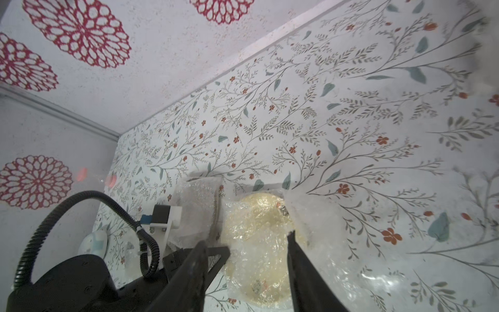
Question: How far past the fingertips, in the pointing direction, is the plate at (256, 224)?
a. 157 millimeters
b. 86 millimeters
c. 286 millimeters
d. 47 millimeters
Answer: a

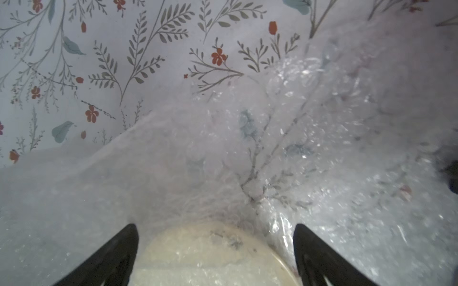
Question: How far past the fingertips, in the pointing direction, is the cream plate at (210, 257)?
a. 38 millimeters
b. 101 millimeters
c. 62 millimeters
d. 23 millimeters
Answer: d

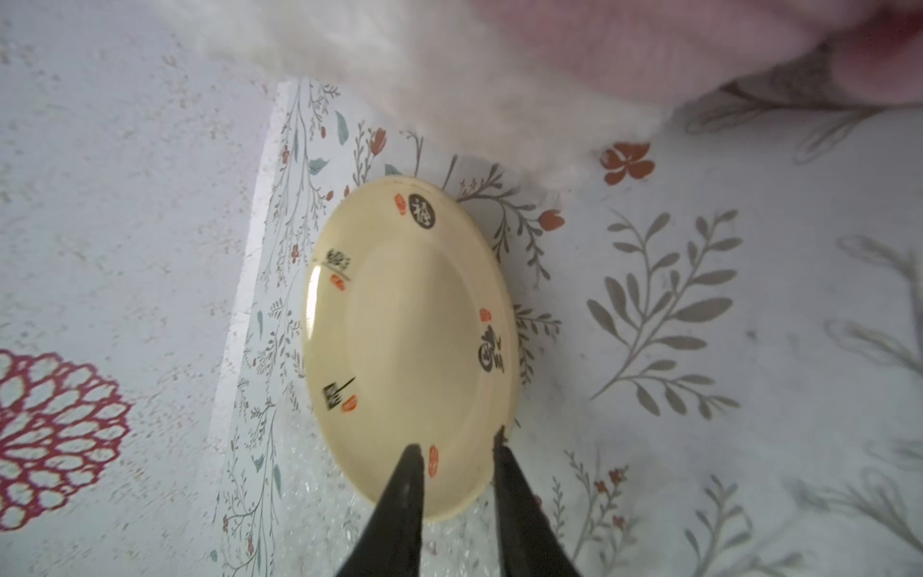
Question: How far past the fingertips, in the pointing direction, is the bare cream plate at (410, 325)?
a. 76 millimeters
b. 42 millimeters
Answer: a

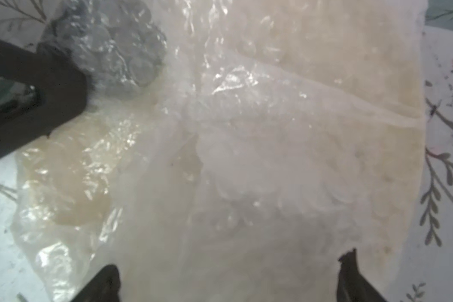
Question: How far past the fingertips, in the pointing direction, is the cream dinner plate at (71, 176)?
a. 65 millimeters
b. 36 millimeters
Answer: b

